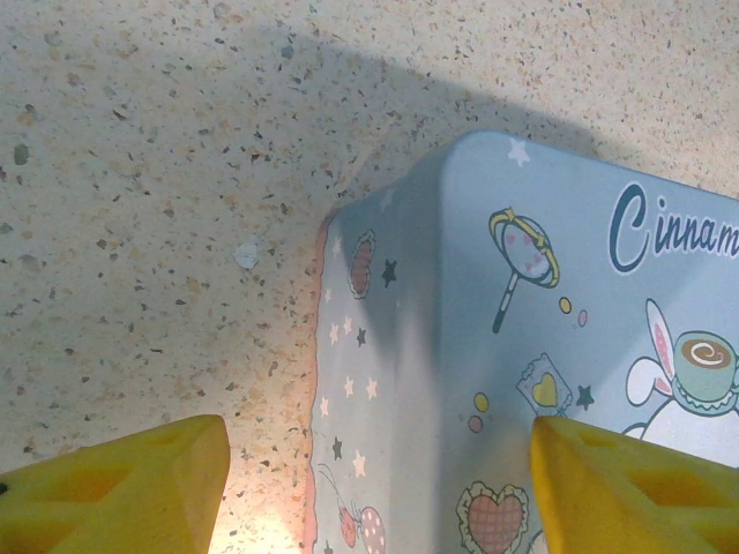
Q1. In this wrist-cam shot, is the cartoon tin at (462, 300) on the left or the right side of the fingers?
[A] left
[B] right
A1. B

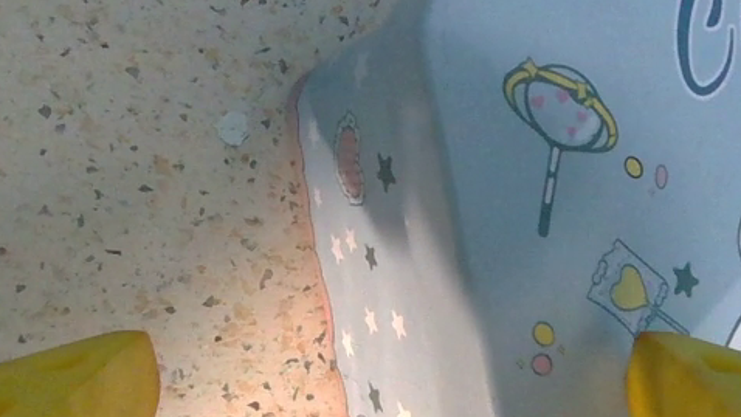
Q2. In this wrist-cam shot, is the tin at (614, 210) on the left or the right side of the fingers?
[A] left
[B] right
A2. B

